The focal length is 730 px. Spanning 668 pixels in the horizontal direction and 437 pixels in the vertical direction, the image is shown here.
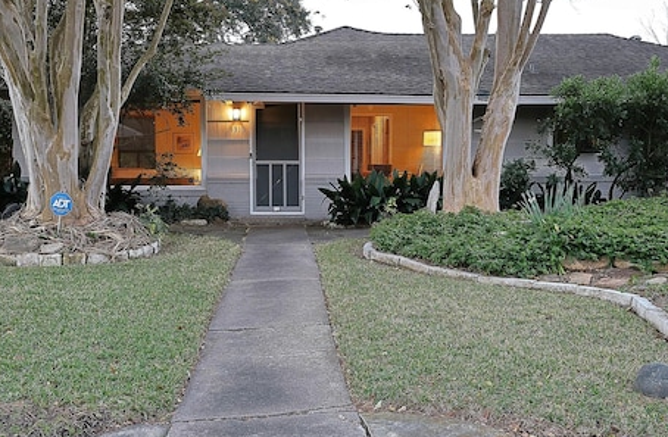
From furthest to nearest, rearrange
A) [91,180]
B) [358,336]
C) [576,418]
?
[91,180] → [358,336] → [576,418]

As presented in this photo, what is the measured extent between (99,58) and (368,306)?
211 inches

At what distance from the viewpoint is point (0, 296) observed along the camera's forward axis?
20.8 ft

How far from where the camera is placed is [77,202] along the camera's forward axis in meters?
9.20

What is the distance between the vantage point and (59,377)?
4136 millimetres

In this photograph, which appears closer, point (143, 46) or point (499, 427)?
point (499, 427)

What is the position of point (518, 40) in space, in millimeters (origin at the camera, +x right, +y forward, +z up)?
(2387, 9440, 2304)

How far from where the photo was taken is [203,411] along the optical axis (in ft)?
12.4

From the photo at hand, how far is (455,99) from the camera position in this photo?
9766mm

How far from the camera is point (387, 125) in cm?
1813

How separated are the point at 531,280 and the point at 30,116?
615cm

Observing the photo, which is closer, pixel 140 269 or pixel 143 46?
pixel 140 269

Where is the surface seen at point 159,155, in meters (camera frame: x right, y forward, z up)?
(-3.39, 13.99, 1.23)

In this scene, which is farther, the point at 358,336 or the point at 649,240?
the point at 649,240

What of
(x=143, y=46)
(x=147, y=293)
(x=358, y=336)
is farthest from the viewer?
(x=143, y=46)

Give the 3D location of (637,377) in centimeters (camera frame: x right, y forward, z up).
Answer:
(166, 401, -87)

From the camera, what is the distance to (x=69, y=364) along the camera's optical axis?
438 centimetres

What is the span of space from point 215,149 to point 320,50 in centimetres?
359

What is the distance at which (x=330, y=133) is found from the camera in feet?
46.4

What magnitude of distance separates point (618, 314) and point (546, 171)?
9.11m

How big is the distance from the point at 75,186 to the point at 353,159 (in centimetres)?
929

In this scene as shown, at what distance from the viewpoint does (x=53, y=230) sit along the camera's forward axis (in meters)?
8.79

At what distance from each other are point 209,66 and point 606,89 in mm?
7143
